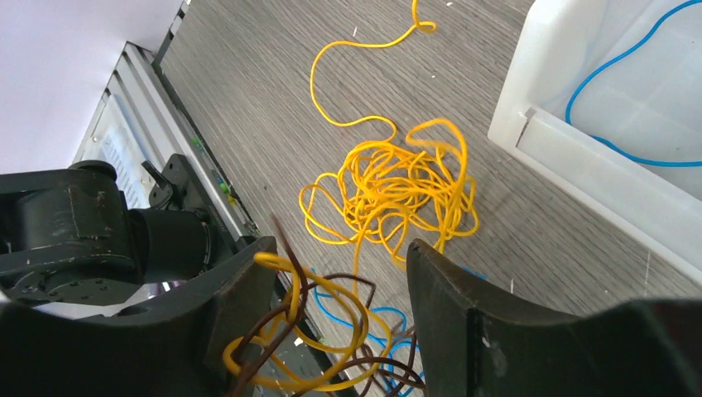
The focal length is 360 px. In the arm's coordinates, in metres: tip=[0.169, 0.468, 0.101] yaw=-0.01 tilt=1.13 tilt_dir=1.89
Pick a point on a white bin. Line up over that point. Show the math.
White bin: at (637, 107)
Going straight down, the gripper lands at: (420, 250)
Offset right in the picture ≈ 0.110 m
Offset up in the picture ≈ 0.063 m
Picture right, in the arm's axes = (cos(yaw), sin(yaw)) = (cos(-0.01), sin(-0.01)) = (1.000, -0.010)
Picture up, in the arm's axes = (-sin(yaw), cos(yaw)) = (0.010, 1.000)
Move = offset right · picture right + offset up · picture up = 0.110 · (1.000, -0.010) + 0.063 · (0.010, 1.000) = (0.111, 0.062) m
New position = tip + move = (0.169, 0.468) + (0.111, 0.062) = (0.280, 0.530) m
Length of the move = √(0.111² + 0.062²) = 0.127 m
Lined up before moving (within 0.02 m)? 0.127 ≥ 0.02, so no
